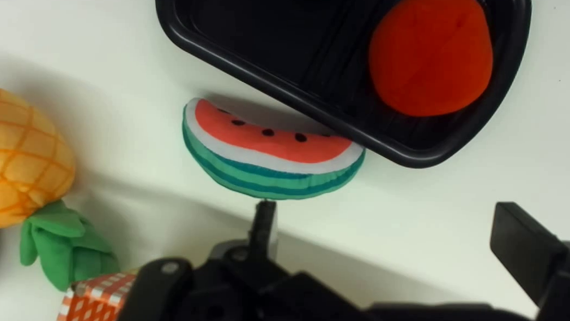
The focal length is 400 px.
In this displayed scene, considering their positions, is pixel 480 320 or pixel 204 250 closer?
pixel 480 320

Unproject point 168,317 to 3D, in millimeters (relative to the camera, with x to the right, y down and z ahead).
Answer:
(-26, 36, 92)

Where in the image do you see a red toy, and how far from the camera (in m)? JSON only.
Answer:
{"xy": [432, 53], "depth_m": 0.230}

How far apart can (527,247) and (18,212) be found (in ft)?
0.92

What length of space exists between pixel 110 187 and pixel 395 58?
0.23m

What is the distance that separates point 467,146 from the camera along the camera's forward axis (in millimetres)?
304

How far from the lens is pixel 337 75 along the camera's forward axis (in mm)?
301

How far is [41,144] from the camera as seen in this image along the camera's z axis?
0.871 feet

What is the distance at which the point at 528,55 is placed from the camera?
296 millimetres

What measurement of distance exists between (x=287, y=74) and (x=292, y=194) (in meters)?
0.10

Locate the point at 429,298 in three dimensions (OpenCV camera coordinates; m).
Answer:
(0.117, 0.112, 0.318)

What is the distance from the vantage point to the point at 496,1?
0.899 ft

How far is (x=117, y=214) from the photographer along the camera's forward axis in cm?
32.2

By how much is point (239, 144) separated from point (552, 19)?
0.827 feet

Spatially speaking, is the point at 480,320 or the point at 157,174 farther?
the point at 157,174

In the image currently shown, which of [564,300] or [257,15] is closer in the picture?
[564,300]

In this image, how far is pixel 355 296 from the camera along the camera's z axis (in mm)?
321

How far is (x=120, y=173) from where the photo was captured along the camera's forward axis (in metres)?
0.32
